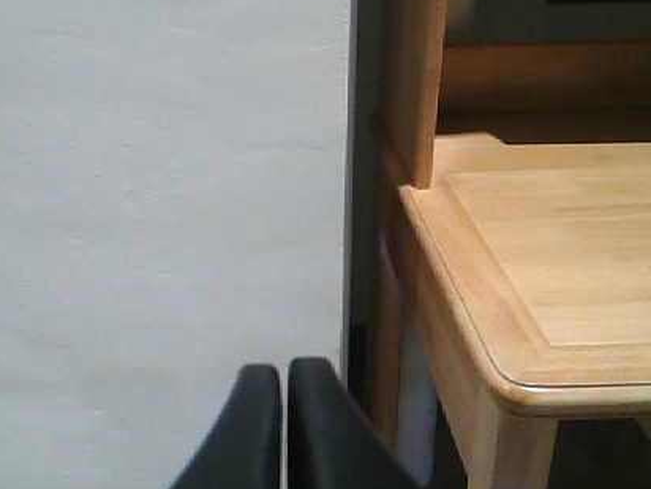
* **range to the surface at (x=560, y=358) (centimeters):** 50
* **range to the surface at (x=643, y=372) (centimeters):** 49
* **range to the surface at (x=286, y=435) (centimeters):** 10
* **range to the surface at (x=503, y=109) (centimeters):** 95
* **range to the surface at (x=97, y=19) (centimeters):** 65
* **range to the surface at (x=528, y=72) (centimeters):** 93
